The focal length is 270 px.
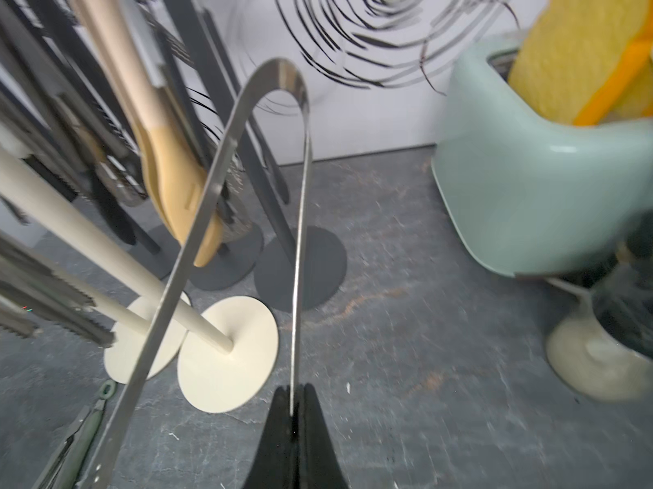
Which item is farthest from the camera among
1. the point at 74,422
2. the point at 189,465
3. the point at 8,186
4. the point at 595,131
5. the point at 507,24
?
the point at 507,24

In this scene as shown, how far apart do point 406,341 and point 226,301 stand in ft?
0.808

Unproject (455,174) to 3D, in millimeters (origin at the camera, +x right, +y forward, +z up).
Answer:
(157, 361, 81)

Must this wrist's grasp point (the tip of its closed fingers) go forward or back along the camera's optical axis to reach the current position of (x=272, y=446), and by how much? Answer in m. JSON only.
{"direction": "back", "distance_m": 0.029}

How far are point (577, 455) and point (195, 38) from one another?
42.1 cm

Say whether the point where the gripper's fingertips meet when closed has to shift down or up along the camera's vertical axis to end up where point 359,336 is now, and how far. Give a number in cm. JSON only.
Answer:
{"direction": "down", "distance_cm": 5.2}

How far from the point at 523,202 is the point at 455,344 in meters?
0.146

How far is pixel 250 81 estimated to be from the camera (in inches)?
3.31

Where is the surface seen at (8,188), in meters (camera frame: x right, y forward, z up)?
(-0.179, 0.133, 0.029)

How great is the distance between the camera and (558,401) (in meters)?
0.270

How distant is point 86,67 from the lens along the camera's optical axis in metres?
0.202

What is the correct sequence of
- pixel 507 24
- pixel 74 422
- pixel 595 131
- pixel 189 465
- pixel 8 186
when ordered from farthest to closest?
pixel 507 24 > pixel 74 422 > pixel 189 465 > pixel 595 131 > pixel 8 186

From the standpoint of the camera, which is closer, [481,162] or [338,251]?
[481,162]

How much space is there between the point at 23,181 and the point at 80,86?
106 millimetres

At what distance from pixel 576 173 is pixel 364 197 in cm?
26.8

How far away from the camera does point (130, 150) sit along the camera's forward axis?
23.4cm

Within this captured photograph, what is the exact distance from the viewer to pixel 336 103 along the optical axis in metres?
0.505

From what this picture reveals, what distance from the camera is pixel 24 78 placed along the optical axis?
0.578ft

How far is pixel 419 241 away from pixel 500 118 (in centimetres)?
16.9

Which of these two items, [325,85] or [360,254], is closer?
[360,254]

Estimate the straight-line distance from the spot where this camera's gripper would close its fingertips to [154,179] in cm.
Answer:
18.9

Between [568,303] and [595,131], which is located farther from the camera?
[568,303]

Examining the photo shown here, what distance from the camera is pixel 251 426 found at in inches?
11.48

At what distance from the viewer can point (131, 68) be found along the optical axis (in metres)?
0.137

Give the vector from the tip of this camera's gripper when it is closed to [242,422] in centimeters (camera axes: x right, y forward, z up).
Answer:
(-8.3, 20.0, -13.4)

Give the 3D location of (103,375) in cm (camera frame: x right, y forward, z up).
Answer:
(-31.9, 35.4, -17.4)

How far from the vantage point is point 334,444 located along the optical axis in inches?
10.71
